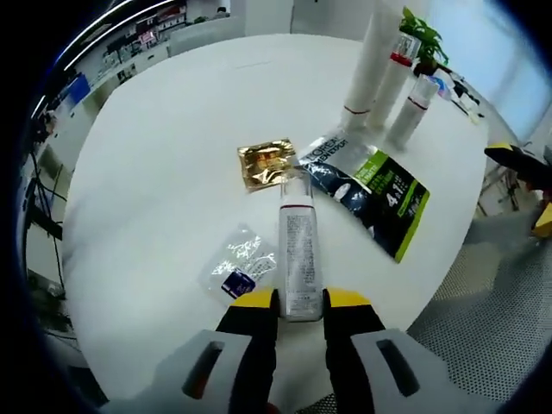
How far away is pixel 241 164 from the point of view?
189 millimetres

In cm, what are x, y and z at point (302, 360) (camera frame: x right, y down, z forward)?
(0.7, 12.1, 11.2)

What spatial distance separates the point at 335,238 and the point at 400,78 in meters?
0.232

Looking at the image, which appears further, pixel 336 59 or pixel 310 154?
pixel 336 59

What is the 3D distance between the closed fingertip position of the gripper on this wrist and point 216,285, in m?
0.063

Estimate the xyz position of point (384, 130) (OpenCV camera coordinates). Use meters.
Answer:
(0.147, -0.132, 0.250)

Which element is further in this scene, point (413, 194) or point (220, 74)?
point (220, 74)

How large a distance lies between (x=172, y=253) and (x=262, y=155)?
0.141m

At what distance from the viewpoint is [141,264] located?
0.422ft

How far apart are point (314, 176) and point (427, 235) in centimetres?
15.2

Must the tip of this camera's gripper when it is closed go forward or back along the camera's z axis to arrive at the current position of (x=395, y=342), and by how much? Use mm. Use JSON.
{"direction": "back", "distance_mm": 77}

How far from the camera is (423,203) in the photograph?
190mm

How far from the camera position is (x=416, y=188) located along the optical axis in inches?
7.74

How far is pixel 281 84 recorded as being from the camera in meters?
0.285

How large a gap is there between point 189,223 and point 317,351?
0.533ft

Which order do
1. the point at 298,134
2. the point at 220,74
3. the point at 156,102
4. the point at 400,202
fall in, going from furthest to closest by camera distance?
the point at 220,74
the point at 156,102
the point at 298,134
the point at 400,202

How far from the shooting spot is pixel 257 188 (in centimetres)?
17.8

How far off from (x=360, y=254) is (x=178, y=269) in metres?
0.167

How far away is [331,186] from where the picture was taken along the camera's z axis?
18.1 centimetres

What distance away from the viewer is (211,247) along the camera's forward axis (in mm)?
147

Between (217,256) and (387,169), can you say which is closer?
(217,256)

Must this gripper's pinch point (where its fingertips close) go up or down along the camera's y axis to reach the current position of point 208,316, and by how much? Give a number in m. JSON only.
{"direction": "down", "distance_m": 0.036}

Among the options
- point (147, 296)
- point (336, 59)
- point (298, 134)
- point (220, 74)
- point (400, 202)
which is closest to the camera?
point (147, 296)

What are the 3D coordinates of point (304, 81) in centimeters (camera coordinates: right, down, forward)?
(2.2, -26.5, 30.2)

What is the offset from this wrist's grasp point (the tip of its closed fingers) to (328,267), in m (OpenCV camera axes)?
(0.032, -0.002, 0.026)

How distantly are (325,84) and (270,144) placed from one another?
0.733 feet

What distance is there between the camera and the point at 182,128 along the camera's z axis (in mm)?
213
